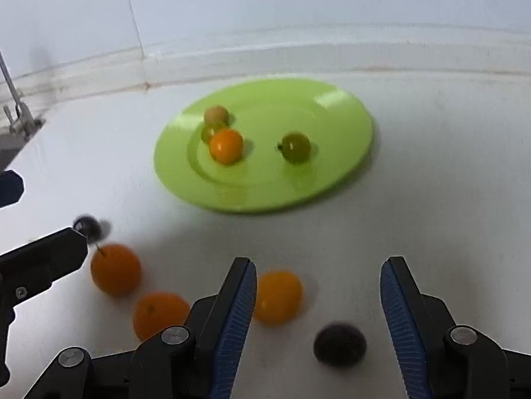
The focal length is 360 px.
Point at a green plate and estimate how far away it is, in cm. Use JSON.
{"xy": [265, 110], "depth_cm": 40.7}
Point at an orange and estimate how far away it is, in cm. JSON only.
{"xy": [157, 313], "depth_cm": 19.0}
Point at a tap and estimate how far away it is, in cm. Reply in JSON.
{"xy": [23, 123], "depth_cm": 44.2}
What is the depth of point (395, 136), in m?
0.366
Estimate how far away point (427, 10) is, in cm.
43.9
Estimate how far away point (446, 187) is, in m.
0.304
